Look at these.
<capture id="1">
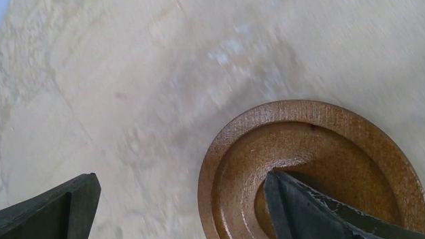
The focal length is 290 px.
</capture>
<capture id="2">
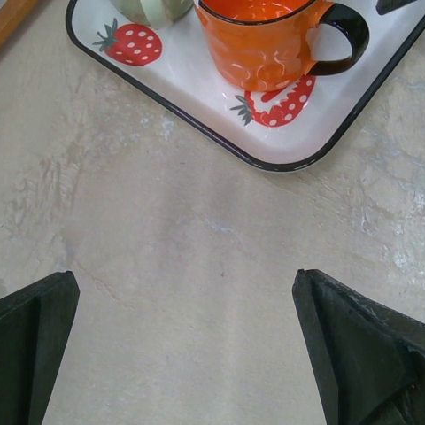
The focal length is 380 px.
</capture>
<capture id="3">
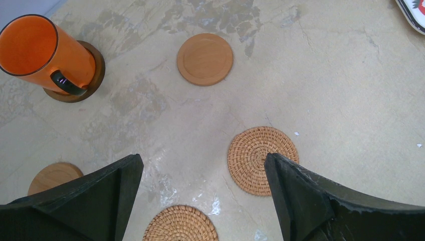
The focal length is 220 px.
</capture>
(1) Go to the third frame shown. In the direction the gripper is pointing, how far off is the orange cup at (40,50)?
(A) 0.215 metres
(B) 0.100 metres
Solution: A
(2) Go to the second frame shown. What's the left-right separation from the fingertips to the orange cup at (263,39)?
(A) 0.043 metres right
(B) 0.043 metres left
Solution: A
